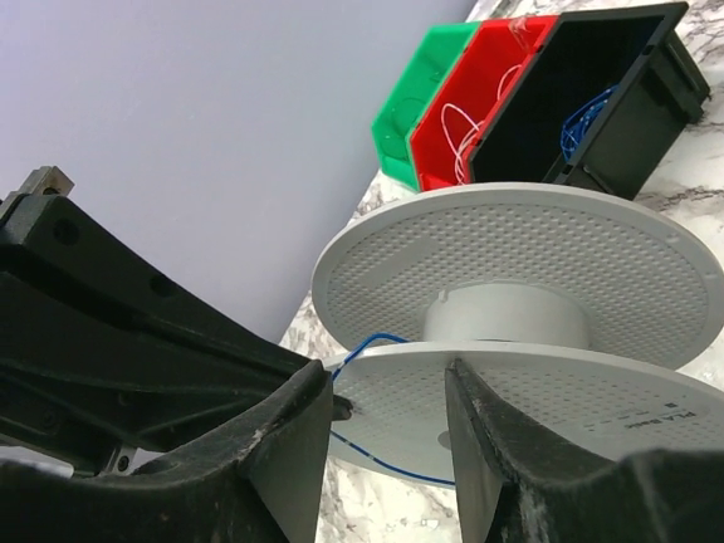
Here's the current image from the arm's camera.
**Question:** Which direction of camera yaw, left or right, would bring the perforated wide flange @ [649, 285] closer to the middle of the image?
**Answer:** right

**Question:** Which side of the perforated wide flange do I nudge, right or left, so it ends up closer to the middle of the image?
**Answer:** right

